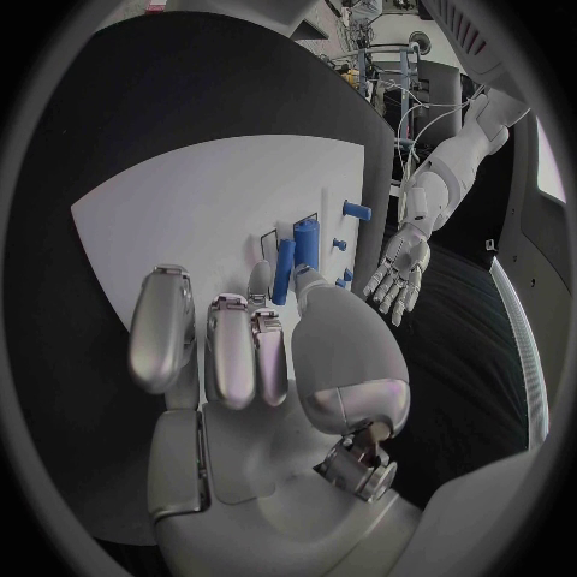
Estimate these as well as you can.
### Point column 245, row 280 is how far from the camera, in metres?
approximately 0.150 metres

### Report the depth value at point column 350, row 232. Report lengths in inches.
approximately 11.5 inches

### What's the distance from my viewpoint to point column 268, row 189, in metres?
approximately 0.136 metres

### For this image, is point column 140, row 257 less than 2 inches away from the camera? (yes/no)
no

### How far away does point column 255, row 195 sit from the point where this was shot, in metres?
approximately 0.129 metres

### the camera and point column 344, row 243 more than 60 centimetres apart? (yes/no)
no

